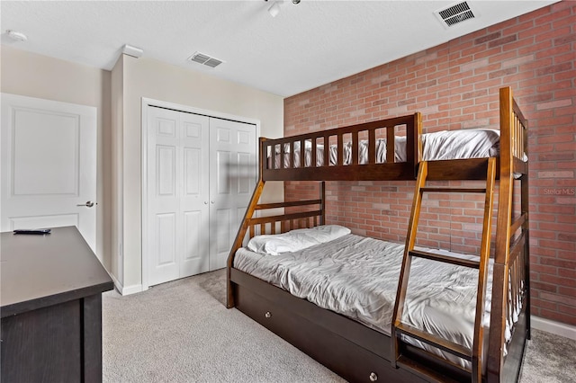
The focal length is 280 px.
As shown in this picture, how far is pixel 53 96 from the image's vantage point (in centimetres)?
283

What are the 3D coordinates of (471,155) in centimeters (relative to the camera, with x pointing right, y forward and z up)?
(104, 157, 21)

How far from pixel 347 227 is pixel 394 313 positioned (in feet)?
6.93

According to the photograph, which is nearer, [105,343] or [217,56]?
[105,343]

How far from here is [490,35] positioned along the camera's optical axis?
2.39 metres

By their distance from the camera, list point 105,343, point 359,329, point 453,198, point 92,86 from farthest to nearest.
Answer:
point 92,86 → point 453,198 → point 105,343 → point 359,329

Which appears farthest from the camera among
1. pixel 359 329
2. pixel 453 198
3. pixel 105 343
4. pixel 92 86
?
pixel 92 86

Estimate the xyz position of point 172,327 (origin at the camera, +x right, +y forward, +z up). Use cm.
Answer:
(-93, 222, -109)

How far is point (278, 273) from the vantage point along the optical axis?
82.4 inches

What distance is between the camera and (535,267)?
2.21 metres

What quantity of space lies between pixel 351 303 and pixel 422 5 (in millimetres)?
2230

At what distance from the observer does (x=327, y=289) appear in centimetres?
176

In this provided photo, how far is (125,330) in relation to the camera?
7.11ft

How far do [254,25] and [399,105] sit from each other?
169cm

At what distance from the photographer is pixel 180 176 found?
129 inches

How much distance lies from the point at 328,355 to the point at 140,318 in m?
1.63

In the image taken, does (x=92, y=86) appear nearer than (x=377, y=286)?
No

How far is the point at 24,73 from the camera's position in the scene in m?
2.69

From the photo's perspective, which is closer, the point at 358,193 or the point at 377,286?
the point at 377,286

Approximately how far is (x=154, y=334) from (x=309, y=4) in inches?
109

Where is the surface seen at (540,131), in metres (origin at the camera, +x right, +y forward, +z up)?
(1.96, 2.15, 0.46)

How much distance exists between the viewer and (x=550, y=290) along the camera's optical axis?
215 cm

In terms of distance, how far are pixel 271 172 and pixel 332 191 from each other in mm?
1227
